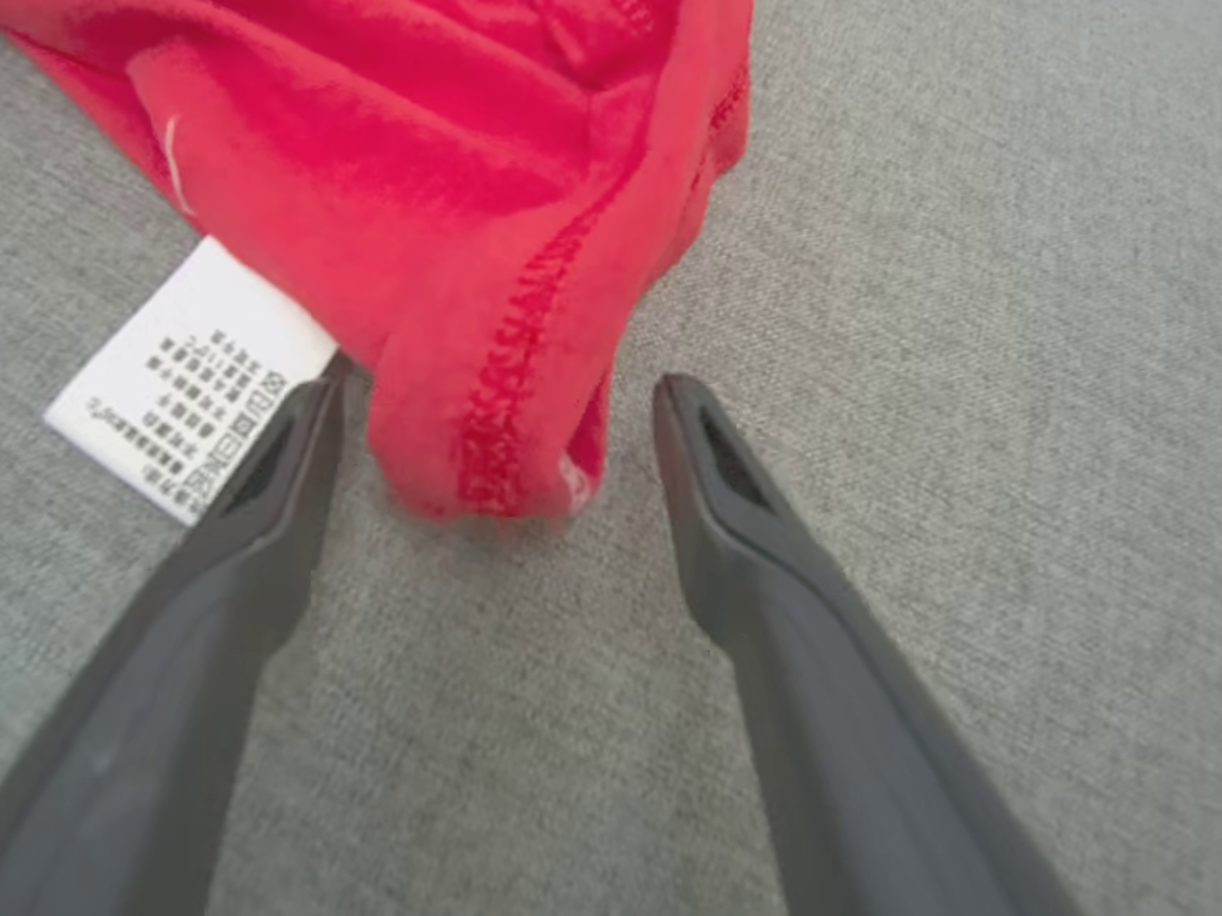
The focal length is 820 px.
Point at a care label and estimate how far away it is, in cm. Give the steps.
Pixel: (193, 374)
Opposite edges: (113, 474), (272, 286)
Span in the image = √((272 − 113)² + (474 − 286)²) = 246 px
Actual span ≈ 3.5 cm
Distance from the camera = focal length × actual span ÷ span in the image = 820 × 3.5 ÷ 246 = 11.7 cm
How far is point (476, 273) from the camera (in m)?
0.104
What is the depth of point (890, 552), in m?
0.121
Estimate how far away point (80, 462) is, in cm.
11.1
